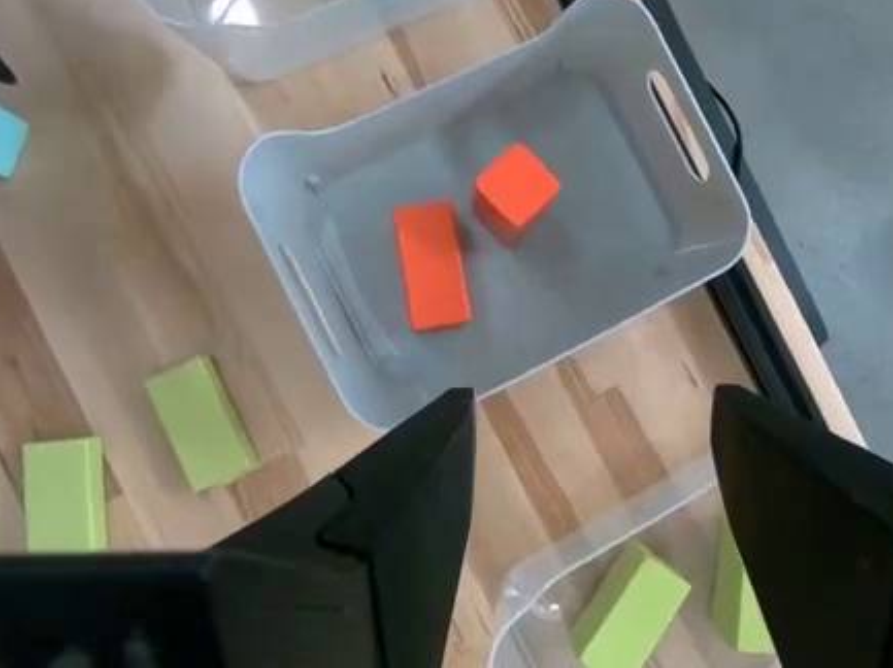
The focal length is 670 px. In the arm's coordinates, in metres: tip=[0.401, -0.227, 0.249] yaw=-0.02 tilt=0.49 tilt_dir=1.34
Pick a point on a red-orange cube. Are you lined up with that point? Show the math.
Red-orange cube: at (518, 186)
Going straight down, the gripper lands at: (505, 387)
Error right in the image ≈ 0.000 m
Error up in the image ≈ 0.094 m
Image right, in the arm's axes = (cos(yaw), sin(yaw)) = (cos(-0.02), sin(-0.02)) = (1.000, -0.020)
Image up, in the arm's axes = (-sin(yaw), cos(yaw)) = (0.020, 1.000)
Move = error right × image right + error up × image up = 0.000 × (1.000, -0.020) + 0.094 × (0.020, 1.000) = (0.002, 0.094) m
Goal = tip + move = (0.401, -0.227) + (0.002, 0.094) = (0.403, -0.133) m
Distance to move = √(0.002² + 0.094²) = 0.094 m
Lined up (within 0.02 m)? 0.094 ≥ 0.02, so no
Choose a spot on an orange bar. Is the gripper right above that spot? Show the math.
Orange bar: at (423, 221)
Going straight down, the gripper lands at: (505, 387)
Error right in the image ≈ -0.045 m
Error up in the image ≈ 0.083 m
Image right, in the arm's axes = (cos(yaw), sin(yaw)) = (cos(-0.02), sin(-0.02)) = (1.000, -0.020)
Image up, in the arm's axes = (-sin(yaw), cos(yaw)) = (0.020, 1.000)
Move = error right × image right + error up × image up = -0.045 × (1.000, -0.020) + 0.083 × (0.020, 1.000) = (-0.043, 0.084) m
Goal = tip + move = (0.401, -0.227) + (-0.043, 0.084) = (0.358, -0.143) m
Distance to move = √((-0.043)² + 0.084²) = 0.094 m
Lined up (within 0.02 m)? 0.094 ≥ 0.02, so no
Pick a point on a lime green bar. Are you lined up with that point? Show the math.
Lime green bar: at (188, 396)
Going straight down, the gripper lands at: (505, 387)
Error right in the image ≈ -0.161 m
Error up in the image ≈ -0.005 m
Image right, in the arm's axes = (cos(yaw), sin(yaw)) = (cos(-0.02), sin(-0.02)) = (1.000, -0.020)
Image up, in the arm's axes = (-sin(yaw), cos(yaw)) = (0.020, 1.000)
Move = error right × image right + error up × image up = -0.161 × (1.000, -0.020) + (-0.005) × (0.020, 1.000) = (-0.161, -0.002) m
Goal = tip + move = (0.401, -0.227) + (-0.161, -0.002) = (0.240, -0.229) m
Distance to move = √((-0.161)² + (-0.002)²) = 0.161 m
Lined up (within 0.02 m)? 0.161 ≥ 0.02, so no
